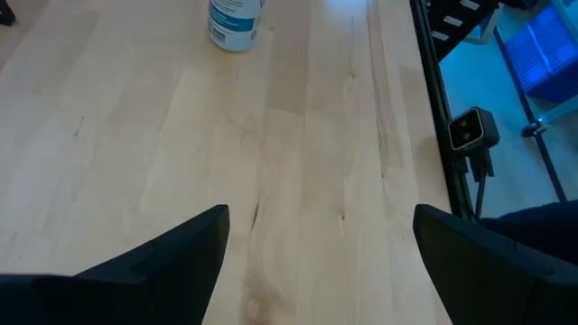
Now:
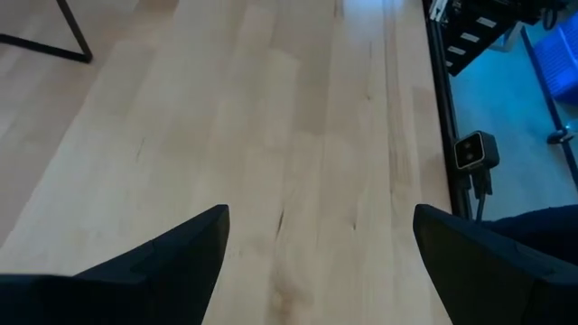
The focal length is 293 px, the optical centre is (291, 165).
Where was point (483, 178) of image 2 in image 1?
[483, 158]
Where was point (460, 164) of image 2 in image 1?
[455, 145]
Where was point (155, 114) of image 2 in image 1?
[99, 88]
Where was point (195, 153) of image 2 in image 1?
[150, 134]
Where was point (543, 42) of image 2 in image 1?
[513, 39]
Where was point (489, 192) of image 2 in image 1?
[491, 174]
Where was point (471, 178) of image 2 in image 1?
[468, 160]
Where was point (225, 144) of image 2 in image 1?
[187, 124]
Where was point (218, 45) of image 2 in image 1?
[179, 13]
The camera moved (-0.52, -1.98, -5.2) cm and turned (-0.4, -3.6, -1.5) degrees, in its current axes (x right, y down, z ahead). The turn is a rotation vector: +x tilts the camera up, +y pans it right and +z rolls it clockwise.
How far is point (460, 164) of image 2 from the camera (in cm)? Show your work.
In image 1: (455, 145)
Lens distortion: small
With the camera's turn undone = (455, 145) rotated by (0.4, 3.6, 1.5) degrees = (481, 147)
Parallax in x = 481 - 460 = 21 px
Pixels from centre = 481 - 291 = 190 px
Depth = (focal length * move right - pixels from centre * move ahead) / parallax = (293 * (-0.52) - 190 * (-5.2)) / 21 = (-152.36 - (-988)) / 21 = 835.64 / 21 = 39.8 cm
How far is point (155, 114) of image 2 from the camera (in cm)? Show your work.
In image 1: (99, 88)
Lens distortion: small
With the camera's turn undone = (99, 88) rotated by (0.4, 3.6, 1.5) degrees = (126, 84)
Parallax in y = 84 - 114 = -30 px
Pixels from centre = 84 - 165 = -81 px
Depth = (focal length * move down - pixels from centre * move ahead) / parallax = (293 * (-1.98) - (-81) * (-5.2)) / (-30) = (-580.14 - 421.2) / (-30) = -1001.34 / (-30) = 33.4 cm
